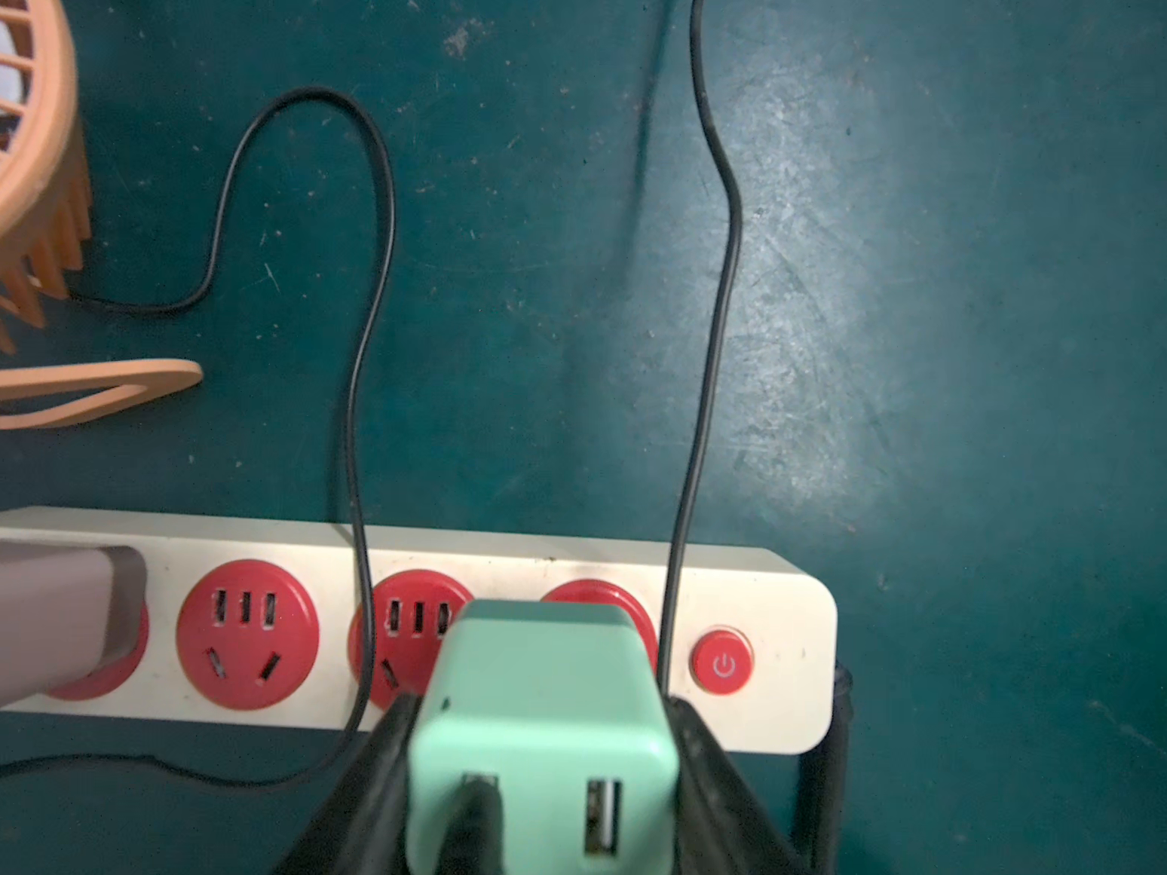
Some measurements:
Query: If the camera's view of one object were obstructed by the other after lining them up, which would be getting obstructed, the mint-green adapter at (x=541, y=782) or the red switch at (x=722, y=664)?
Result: the red switch
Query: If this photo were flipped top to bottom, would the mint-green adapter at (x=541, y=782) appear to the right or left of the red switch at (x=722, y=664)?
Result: left
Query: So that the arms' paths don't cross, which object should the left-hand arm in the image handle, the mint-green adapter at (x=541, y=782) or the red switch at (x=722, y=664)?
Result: the mint-green adapter
